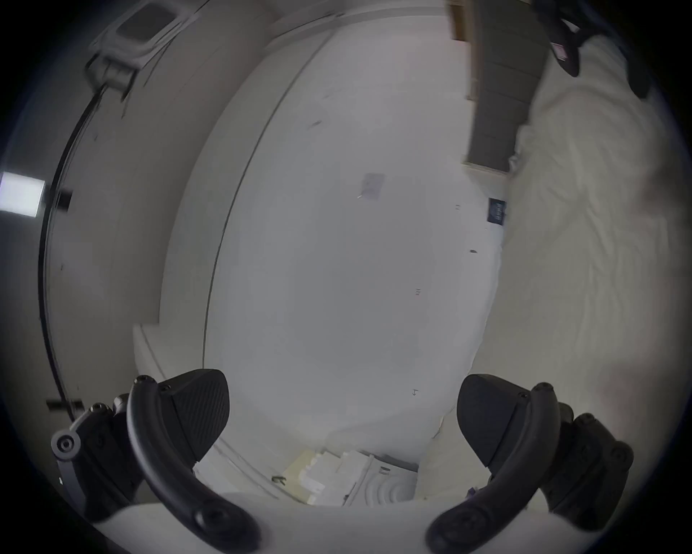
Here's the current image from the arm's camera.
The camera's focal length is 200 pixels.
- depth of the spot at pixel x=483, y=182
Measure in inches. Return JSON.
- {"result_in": 41.9}
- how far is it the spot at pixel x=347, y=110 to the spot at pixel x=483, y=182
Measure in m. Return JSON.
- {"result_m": 1.443}
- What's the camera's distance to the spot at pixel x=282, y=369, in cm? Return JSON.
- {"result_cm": 168.2}
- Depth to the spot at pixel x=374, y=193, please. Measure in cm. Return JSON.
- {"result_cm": 140.8}
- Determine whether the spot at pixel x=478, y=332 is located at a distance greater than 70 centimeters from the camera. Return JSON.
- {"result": true}
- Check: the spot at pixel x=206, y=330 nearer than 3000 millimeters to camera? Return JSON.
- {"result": true}
